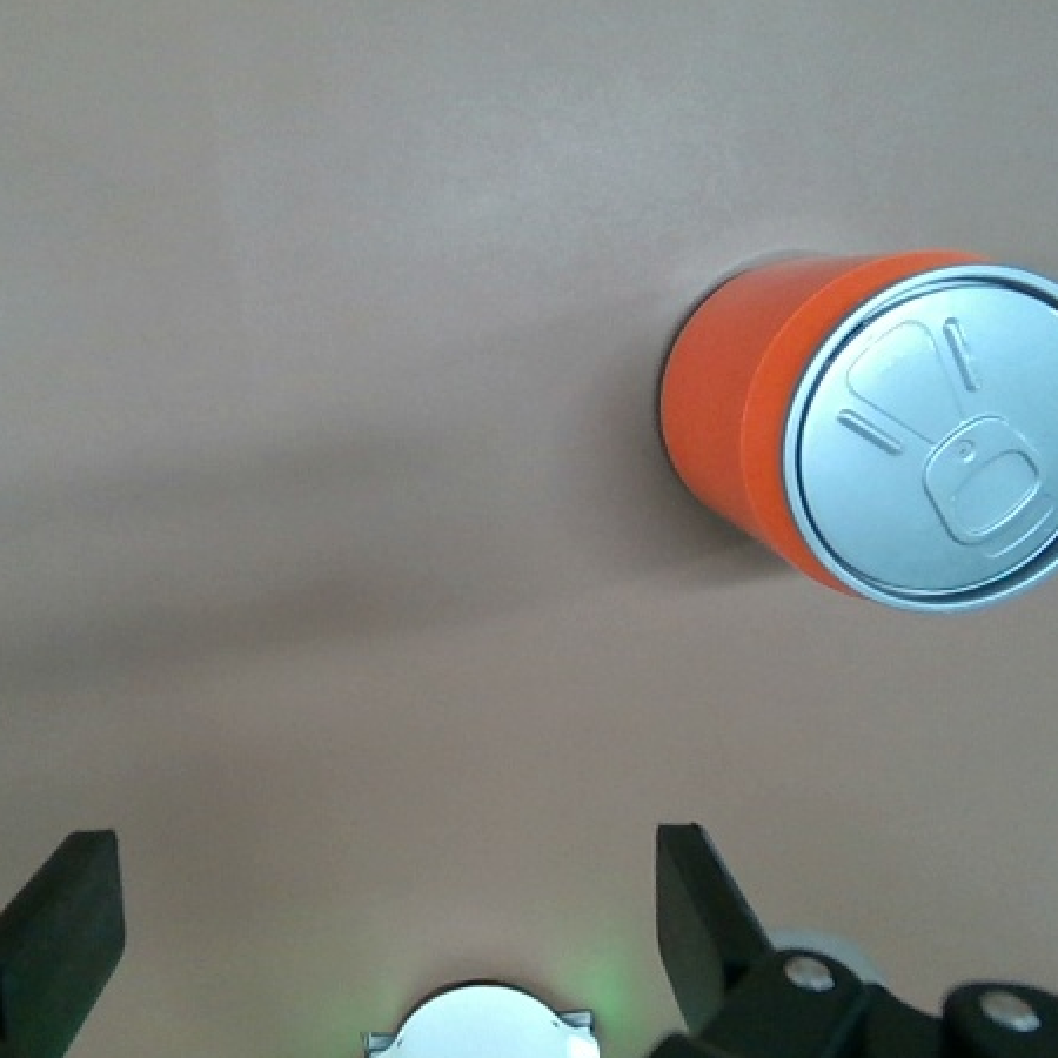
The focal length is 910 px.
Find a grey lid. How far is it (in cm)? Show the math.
Pixel: (958, 433)
Edge pixels: (959, 266), (959, 607)
Size in the image = 607 - 266 = 341 px
True size ≈ 16.4 cm
Depth = focal length · true size / size in the image = 910 · 16.4 / 341 = 43.8 cm
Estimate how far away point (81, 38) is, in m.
0.554
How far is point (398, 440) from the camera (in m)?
0.618
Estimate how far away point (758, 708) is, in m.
0.669
